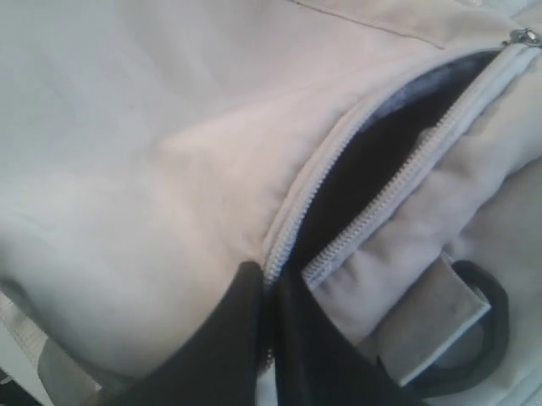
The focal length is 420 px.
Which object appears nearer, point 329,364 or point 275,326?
point 329,364

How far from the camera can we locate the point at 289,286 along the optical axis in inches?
3.97

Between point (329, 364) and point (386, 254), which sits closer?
point (329, 364)

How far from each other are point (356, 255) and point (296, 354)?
0.048 meters

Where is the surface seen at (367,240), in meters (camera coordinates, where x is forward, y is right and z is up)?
(0.118, 0.027, -0.016)

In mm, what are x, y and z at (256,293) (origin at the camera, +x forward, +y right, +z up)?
(97, -3, -25)

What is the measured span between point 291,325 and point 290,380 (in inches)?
0.57

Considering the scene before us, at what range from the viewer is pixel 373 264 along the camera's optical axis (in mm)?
117

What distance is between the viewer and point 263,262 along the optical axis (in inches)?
4.41

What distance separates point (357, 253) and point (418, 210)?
2.1cm

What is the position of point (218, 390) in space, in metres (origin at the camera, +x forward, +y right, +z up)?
(0.061, -0.007, -0.030)

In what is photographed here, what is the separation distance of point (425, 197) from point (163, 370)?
0.278 feet

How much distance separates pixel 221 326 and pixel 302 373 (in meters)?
0.021

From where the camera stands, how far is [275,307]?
10.1cm

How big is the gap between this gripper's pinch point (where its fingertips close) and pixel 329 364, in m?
0.050

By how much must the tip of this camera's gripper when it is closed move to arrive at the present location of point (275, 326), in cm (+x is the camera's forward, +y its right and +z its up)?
(-2.0, 0.2, -0.2)

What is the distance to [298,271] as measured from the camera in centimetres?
11.2

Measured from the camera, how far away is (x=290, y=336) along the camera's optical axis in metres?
0.082

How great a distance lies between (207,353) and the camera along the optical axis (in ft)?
0.239

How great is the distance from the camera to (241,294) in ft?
0.315

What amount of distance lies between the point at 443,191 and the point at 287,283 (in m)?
0.053

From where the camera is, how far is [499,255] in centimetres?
12.9
